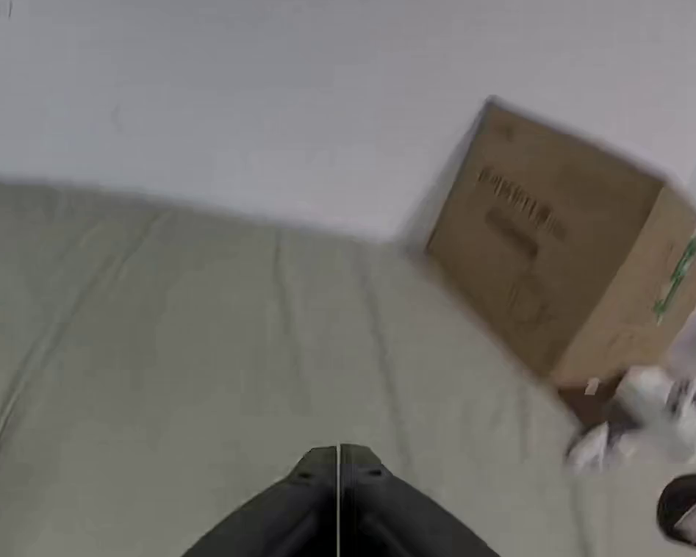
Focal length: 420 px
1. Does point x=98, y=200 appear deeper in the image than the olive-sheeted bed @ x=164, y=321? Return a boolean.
true
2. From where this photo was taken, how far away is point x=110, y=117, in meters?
Looks like 0.819 meters.
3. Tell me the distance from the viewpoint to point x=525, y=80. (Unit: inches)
Close to 42.9 inches.
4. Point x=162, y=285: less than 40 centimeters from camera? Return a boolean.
false
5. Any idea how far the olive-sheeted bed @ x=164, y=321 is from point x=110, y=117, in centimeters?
Roughly 56.0 centimeters in a straight line.
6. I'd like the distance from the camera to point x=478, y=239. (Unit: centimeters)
Looks like 109.1 centimeters.
